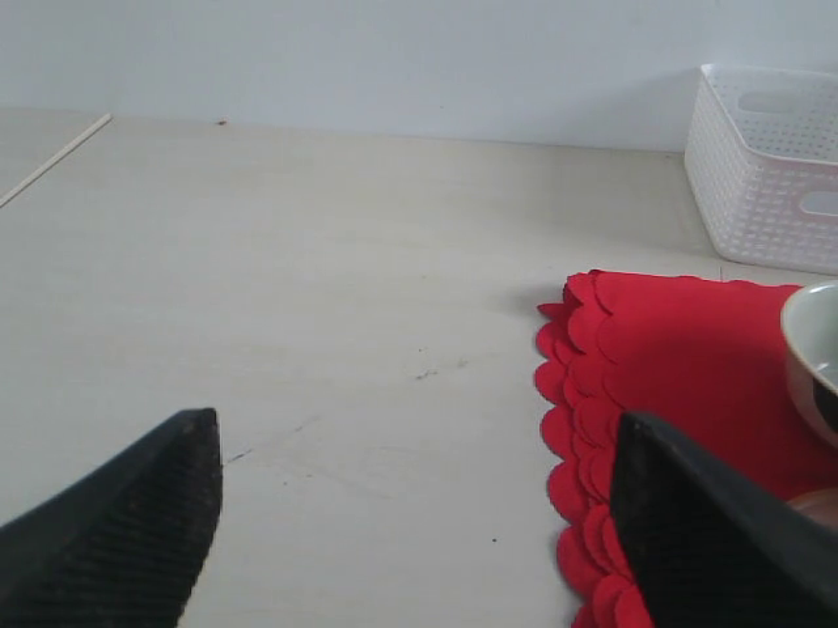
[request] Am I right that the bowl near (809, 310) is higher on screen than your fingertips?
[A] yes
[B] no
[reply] A
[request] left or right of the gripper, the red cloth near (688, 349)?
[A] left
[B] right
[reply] B
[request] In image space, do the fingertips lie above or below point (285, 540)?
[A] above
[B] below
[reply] A
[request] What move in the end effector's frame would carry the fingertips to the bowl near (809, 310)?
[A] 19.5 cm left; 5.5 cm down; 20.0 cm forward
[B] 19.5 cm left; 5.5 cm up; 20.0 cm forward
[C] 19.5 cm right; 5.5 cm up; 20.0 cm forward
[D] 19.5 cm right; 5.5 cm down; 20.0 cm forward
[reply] D
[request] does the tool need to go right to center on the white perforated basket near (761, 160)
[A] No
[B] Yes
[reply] B
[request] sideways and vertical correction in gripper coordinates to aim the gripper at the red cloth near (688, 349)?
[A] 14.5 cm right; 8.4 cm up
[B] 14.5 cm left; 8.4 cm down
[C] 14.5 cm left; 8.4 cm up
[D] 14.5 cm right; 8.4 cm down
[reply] D
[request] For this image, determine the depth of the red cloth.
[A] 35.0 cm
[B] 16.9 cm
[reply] A
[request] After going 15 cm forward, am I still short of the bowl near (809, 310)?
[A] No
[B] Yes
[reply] B
